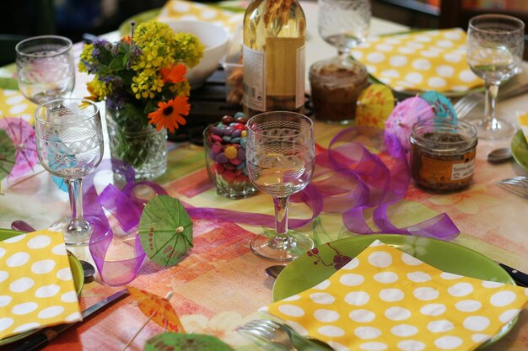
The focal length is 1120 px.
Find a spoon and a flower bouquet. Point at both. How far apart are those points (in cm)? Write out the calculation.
Spoon: pixel (83, 263), depth ≈ 112.8 cm
Flower bouquet: pixel (142, 90), depth ≈ 124.2 cm
Difference across the image ≈ 18.9 cm
Depth difference = 124.2 - 112.8 = 11.4 cm
Straight-line distance = √(difference across the image² + depth difference²) = √(18.9² + 11.4²) = 22.1 cm
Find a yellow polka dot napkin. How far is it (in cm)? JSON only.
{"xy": [420, 61], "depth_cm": 156.8}
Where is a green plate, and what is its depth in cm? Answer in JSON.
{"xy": [403, 242], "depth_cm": 113.4}
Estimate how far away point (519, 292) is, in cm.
102.1
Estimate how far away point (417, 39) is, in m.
1.661
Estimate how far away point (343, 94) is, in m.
1.434
